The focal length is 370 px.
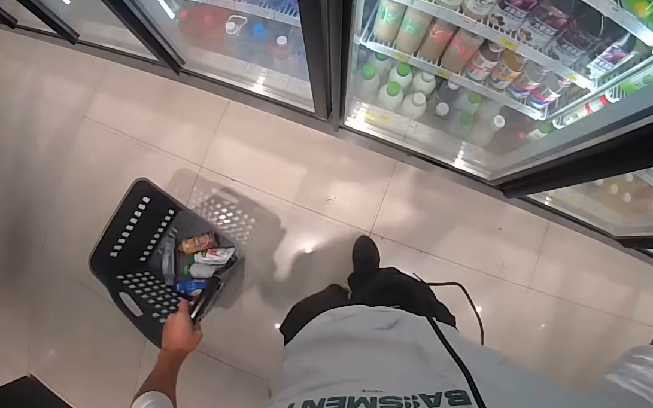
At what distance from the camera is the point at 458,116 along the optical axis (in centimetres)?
119.1

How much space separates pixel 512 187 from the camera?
1174 millimetres

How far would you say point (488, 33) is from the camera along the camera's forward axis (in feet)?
2.305

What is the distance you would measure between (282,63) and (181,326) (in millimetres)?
890

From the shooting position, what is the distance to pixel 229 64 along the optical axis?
122.1 cm

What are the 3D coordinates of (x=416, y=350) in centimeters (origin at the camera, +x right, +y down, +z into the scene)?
(10.1, 17.0, 39.1)

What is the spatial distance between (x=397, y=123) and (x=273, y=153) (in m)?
0.590

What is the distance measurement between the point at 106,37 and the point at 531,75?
174.5 centimetres

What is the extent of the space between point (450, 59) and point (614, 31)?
48.8 centimetres

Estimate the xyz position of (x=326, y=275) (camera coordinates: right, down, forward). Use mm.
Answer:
(-2, 297, 1514)

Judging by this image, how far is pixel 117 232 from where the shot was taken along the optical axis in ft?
3.800

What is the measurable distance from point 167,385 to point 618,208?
161.3cm

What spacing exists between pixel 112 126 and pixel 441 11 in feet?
5.759

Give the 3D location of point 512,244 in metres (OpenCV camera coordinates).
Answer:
(0.869, 0.199, 1.568)

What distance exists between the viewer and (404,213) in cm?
159.0

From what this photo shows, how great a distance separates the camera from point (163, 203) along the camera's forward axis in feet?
4.441

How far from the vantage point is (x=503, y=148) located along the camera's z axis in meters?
1.148

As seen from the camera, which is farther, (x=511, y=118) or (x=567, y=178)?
(x=511, y=118)

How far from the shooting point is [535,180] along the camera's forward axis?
103.2cm
